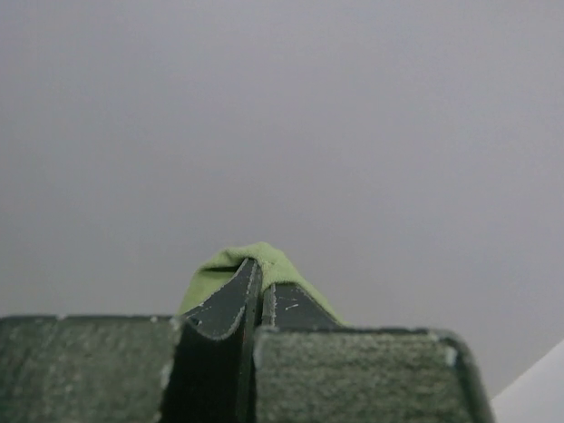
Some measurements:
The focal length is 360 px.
(1) point <173, 295> or point <148, 202> nearer to camera
Solution: point <148, 202>
(2) What depth does the camera see point <508, 317> at? (Unit: cm) Digits only.
Solution: 66.2
(3) Estimate the camera's range to point <126, 227>. (Unit: cm) Digits only.
Solution: 42.8
(4) What depth does the camera see point <510, 288> at? (Unit: cm) Digits only.
Solution: 62.2
(5) Range to point <203, 105>? (Unit: cm) Digits only.
Solution: 37.8
